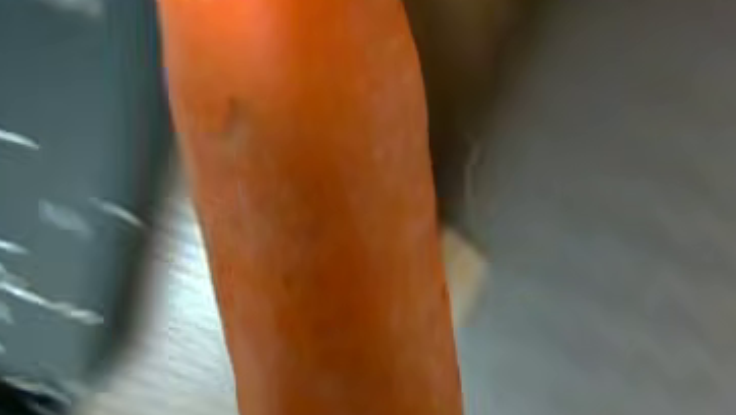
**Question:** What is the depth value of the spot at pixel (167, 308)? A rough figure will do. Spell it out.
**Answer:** eighteen centimetres

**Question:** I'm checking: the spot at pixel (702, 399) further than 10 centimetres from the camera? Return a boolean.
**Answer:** true

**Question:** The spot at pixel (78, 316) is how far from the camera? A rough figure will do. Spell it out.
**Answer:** eighteen centimetres

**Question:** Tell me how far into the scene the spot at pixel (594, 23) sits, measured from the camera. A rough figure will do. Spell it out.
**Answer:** sixteen centimetres

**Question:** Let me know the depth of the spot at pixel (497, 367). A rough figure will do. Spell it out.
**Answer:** nineteen centimetres

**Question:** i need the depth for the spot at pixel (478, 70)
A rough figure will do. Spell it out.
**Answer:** sixteen centimetres

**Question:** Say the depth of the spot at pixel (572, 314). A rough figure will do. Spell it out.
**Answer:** eighteen centimetres

